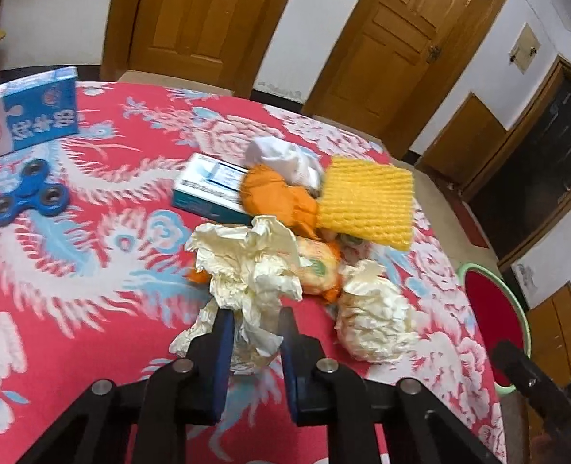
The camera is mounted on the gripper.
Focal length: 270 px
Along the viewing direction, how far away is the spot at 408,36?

It's roughly 1475 millimetres from the lens.

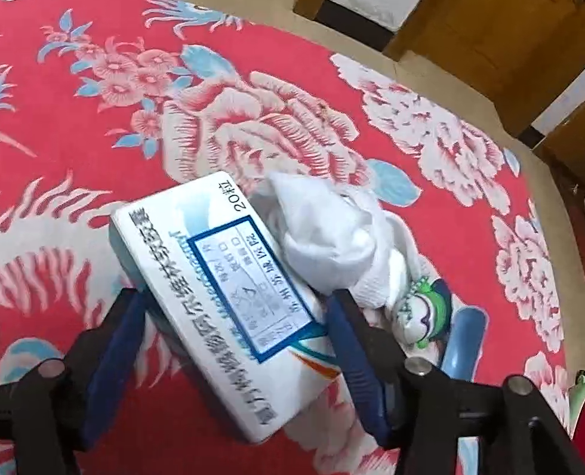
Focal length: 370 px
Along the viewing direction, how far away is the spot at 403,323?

It's roughly 143 millimetres from the lens.

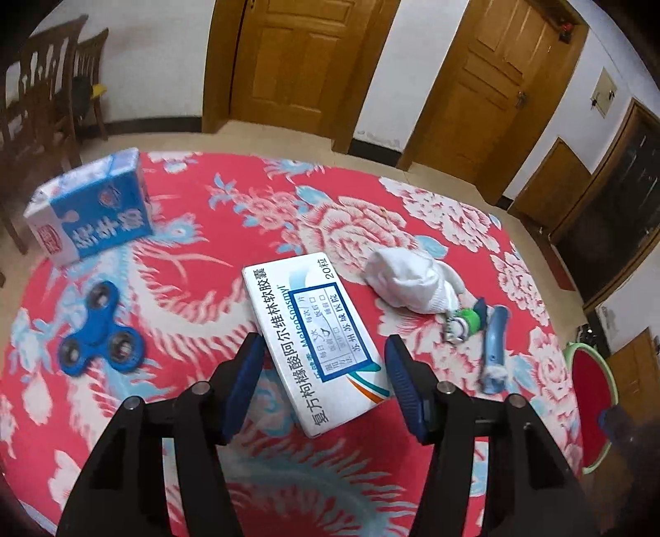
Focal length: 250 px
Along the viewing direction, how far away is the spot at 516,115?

It's roughly 1295 millimetres from the lens.

